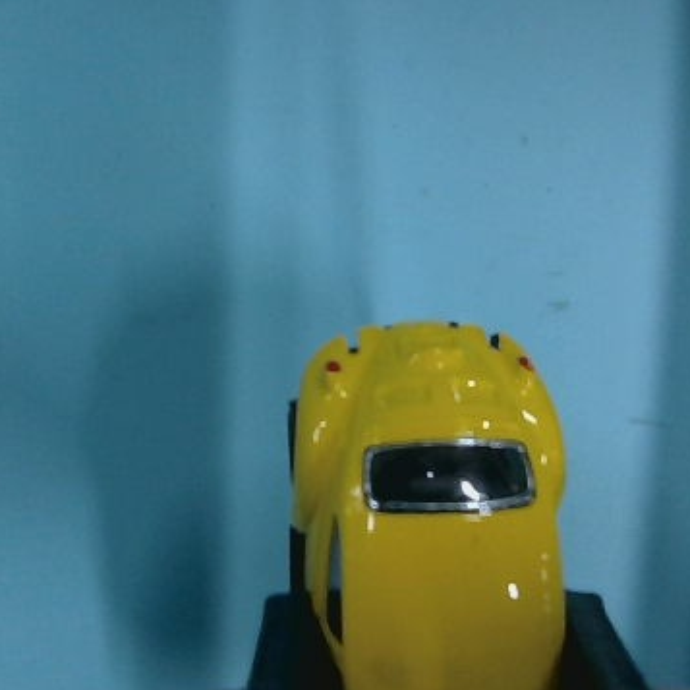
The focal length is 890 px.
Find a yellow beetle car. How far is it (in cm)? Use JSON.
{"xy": [428, 439], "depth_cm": 13.7}
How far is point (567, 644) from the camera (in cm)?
13.5
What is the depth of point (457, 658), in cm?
13.0
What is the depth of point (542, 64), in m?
0.197
